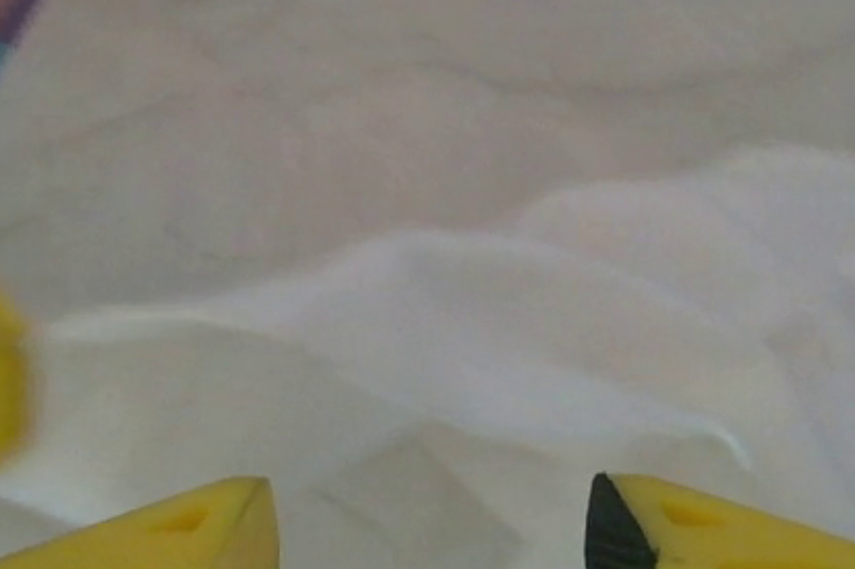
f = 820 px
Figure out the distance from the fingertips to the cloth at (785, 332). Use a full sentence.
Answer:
Measured from the fingertips, the cloth at (785, 332) is 0.208 m away.
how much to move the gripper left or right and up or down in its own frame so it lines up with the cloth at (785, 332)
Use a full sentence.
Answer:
It's 0.117 m right and 0.079 m down in the gripper's frame.
